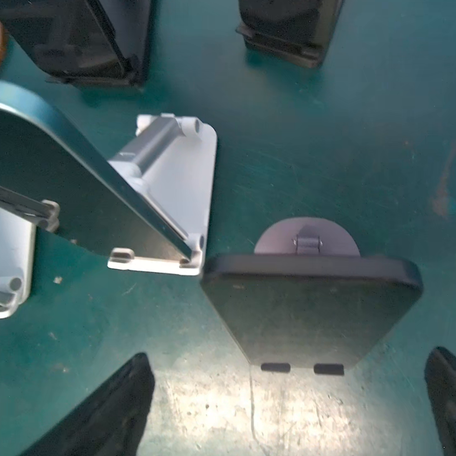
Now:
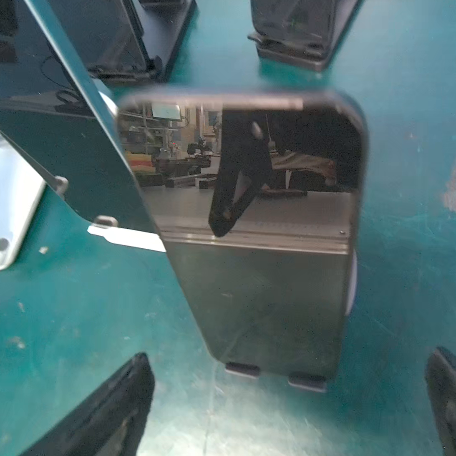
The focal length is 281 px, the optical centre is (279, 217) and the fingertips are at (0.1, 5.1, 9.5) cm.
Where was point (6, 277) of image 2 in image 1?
[27, 309]
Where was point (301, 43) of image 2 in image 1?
[297, 41]
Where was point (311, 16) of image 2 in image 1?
[307, 16]
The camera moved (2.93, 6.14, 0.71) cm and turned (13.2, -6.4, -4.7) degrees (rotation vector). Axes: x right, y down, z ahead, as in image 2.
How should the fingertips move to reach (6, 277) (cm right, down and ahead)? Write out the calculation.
Match in image 1: (27, 309)
Lens distortion: small
With the camera's turn undone = (27, 309) rotated by (-13.2, 6.4, 4.7) degrees = (50, 354)
Disparity in y = 354 - 277 = 77 px
Pixels from centre = 354 - 217 = 137 px
Depth = (focal length · move down - pixels from centre · move ahead) / disparity = (281 · 6.14 - 137 · 0.71) / 77 = (1725.34 - 97.27) / 77 = 1628.07 / 77 = 21.1 cm
Right of the camera ≈ -20.5 cm
Down from the camera ≈ 4.2 cm
Offset = (right, down, depth) - fingertips = (-20.5, 4.2, 21.1) - (0.1, 5.1, 9.5) = (-20.6, -0.9, 11.6) cm
Between the fingers? no
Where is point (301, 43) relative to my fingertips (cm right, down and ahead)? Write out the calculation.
Match in image 1: (297, 41)
Lens distortion: small
With the camera's turn undone = (297, 41) rotated by (-13.2, 6.4, 4.7) degrees = (336, 122)
Disparity in y = 122 - 43 = 79 px
Pixels from centre = 122 - 217 = -95 px
Depth = (focal length · move down - pixels from centre · move ahead) / disparity = (281 · 6.14 - (-95) · 0.71) / 79 = (1725.34 - (-67.45)) / 79 = 1792.79 / 79 = 22.7 cm
Right of the camera ≈ 1.8 cm
Down from the camera ≈ -13.1 cm
Offset = (right, down, depth) - fingertips = (1.8, -13.1, 22.7) - (0.1, 5.1, 9.5) = (1.7, -18.2, 13.2) cm
Between the fingers? no
